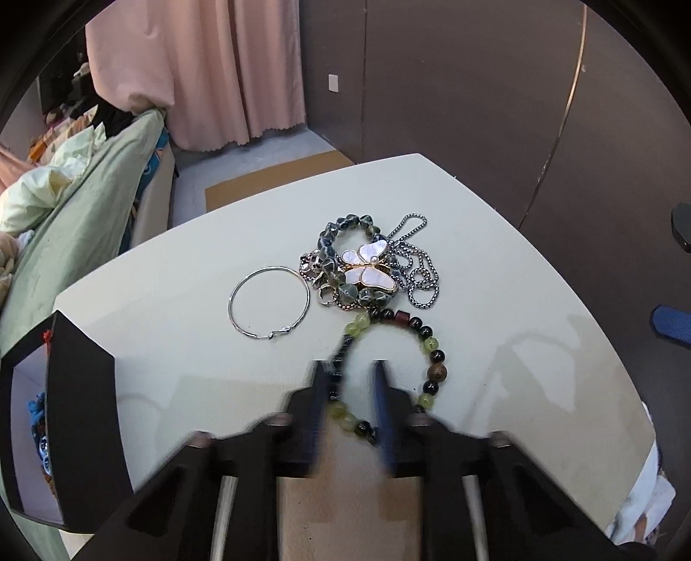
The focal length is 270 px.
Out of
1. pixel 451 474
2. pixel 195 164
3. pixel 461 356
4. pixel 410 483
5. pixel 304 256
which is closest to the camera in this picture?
pixel 451 474

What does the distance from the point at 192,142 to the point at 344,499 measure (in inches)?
64.18

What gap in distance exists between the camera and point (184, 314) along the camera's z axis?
5.68 inches

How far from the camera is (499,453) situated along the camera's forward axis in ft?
0.184

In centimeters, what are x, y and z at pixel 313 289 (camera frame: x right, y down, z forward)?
(-2.0, -0.6, 15.5)

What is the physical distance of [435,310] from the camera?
14.5 cm

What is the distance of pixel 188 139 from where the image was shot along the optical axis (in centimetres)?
106.3

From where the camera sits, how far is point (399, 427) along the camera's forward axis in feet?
0.253

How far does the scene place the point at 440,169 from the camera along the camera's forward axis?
0.231m

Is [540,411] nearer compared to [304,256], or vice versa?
[540,411]

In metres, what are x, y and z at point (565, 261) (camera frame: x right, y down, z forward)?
(0.451, -0.080, 0.411)

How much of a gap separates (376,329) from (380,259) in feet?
0.136

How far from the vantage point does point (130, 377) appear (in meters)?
0.119

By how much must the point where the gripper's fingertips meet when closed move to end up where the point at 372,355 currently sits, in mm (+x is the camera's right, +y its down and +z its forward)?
(13, -7, 0)

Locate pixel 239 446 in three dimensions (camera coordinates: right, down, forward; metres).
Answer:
(-0.030, 0.040, 0.061)

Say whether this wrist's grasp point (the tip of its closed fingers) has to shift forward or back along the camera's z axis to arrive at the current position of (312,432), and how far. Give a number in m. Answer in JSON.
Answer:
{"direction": "back", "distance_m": 0.060}

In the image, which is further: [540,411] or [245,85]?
[245,85]

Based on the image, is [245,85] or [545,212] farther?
[245,85]

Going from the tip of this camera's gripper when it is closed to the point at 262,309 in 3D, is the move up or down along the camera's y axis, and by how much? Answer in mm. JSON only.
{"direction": "up", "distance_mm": 30}

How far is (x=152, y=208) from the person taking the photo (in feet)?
1.954

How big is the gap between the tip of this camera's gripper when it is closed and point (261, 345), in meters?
0.047

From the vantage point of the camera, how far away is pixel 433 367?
0.122m

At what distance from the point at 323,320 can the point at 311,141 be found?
143.7 cm

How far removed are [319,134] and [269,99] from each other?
14.40 inches

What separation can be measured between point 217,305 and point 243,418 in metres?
0.071

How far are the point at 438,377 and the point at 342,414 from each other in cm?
4.9

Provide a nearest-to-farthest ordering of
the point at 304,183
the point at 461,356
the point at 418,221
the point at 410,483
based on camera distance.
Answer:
the point at 410,483
the point at 461,356
the point at 418,221
the point at 304,183
